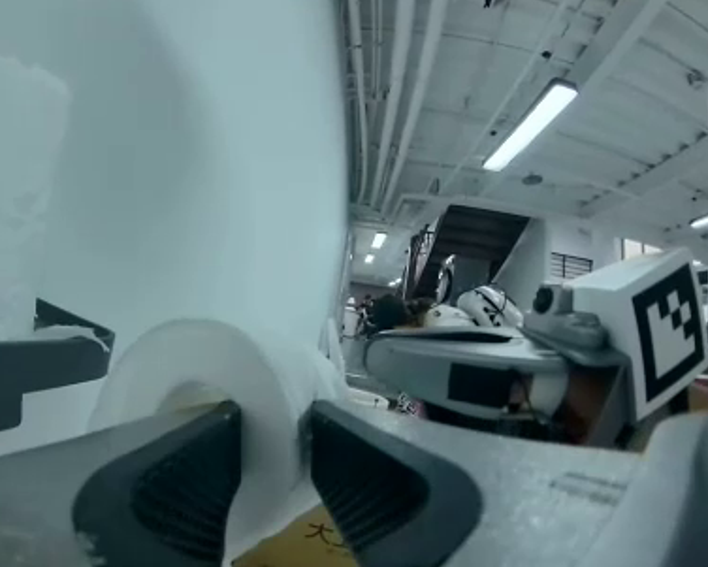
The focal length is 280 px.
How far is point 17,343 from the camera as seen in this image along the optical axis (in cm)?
5.2

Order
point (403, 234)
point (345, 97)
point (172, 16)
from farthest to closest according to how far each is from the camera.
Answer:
1. point (403, 234)
2. point (345, 97)
3. point (172, 16)

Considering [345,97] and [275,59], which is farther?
[345,97]

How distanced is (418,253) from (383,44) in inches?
129.48

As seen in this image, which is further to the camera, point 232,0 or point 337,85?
point 337,85

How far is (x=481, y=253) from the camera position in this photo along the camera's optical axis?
380.2 cm

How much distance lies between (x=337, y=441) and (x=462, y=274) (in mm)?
3804

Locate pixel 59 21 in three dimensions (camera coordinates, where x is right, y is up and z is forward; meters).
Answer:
(-0.172, 0.169, 0.069)

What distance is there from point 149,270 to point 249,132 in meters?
0.295

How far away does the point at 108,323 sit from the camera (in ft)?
0.600

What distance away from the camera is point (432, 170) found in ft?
9.713

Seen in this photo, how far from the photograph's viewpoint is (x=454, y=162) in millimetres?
2794

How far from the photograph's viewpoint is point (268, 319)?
689 millimetres

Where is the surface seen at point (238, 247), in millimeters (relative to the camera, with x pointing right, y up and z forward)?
(-188, 58, 436)

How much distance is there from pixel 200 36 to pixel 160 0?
7.4 centimetres

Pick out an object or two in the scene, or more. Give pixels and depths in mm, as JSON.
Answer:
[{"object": "new roll", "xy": [208, 368], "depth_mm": 97}]

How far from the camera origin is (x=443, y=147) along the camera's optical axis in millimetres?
2586

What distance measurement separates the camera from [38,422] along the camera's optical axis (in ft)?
0.384
